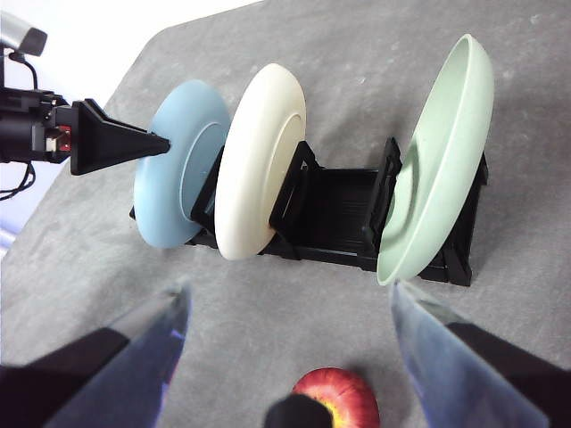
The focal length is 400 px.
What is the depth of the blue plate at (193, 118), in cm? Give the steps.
True size ≈ 18.2 cm
Edges: (155, 246), (201, 81)
Size in the image = √((201 − 155)² + (246 − 81)²) = 171 px
Depth = focal length × true size ÷ size in the image = 400 × 18.2 ÷ 171 = 42.6 cm
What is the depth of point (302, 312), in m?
0.413
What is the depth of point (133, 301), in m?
0.545
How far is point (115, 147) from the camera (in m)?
0.351
